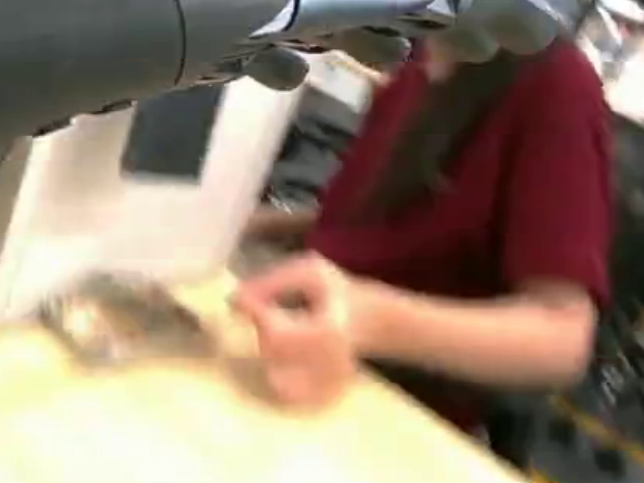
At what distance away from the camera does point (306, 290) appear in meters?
0.46

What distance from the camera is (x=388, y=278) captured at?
0.66 meters

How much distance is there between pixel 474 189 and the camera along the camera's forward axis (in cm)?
60.9

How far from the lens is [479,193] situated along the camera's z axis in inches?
23.87

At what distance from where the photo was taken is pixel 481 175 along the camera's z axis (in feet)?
1.99
